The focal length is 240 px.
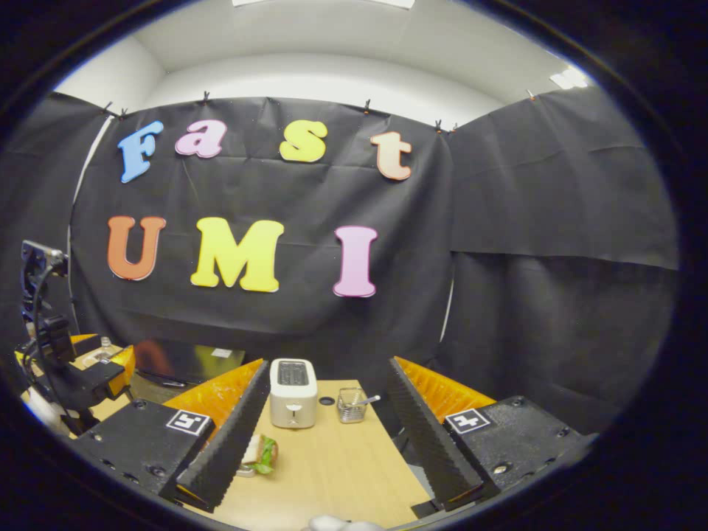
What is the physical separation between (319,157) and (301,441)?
1135 mm

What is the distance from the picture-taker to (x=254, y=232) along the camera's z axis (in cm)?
84.1

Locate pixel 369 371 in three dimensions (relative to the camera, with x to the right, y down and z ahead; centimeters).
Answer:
(8.4, 52.7, 94.8)

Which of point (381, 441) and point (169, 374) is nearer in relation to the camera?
point (169, 374)

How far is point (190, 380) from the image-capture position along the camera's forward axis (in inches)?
14.52

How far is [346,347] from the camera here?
0.925m

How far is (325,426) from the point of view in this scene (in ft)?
1.677

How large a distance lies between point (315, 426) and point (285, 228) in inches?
30.97

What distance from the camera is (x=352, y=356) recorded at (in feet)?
3.056

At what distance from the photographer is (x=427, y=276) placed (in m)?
0.995

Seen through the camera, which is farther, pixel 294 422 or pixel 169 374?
pixel 294 422

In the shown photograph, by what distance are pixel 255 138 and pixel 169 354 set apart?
0.991 m

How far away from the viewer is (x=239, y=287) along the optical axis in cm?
82.2

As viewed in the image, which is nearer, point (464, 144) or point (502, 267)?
point (502, 267)

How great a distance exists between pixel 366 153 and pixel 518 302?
35.60 inches

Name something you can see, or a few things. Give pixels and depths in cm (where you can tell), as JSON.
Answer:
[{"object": "oven", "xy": [179, 362], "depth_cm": 42.5}, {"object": "small plate", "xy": [245, 472]}, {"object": "toaster", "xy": [292, 391], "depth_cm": 47.8}, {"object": "table", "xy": [324, 473]}]

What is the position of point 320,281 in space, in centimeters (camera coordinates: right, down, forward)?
(-12.8, 6.9, 90.0)

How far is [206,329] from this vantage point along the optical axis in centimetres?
77.2
